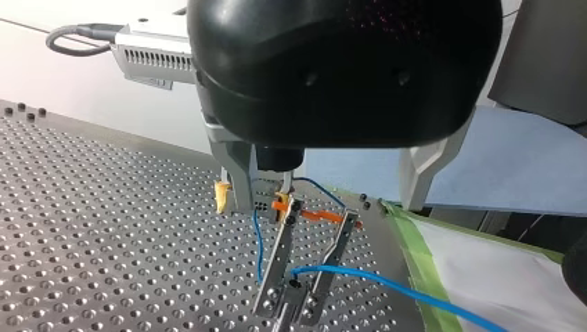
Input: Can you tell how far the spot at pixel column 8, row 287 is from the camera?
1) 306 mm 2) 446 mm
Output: 1)
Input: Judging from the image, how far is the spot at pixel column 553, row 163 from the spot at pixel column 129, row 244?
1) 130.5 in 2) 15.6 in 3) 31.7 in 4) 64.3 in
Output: 3)
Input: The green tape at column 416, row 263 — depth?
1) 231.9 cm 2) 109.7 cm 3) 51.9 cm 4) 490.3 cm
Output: 3)
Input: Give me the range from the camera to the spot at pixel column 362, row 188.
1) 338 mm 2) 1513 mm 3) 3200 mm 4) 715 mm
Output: 4)
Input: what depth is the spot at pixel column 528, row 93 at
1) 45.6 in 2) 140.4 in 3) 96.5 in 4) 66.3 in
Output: 1)
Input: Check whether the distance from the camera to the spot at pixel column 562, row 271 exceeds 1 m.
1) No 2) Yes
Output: 1)
